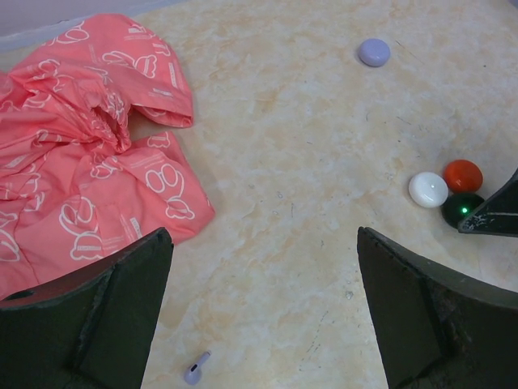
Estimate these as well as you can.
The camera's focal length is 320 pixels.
Operator: Looking at the gripper camera image, is the red disc narrower than 3 cm? (yes/no)
Robot: No
Operator: Give the horizontal direction the red disc has to move in to be centred in the image.
Robot: Left
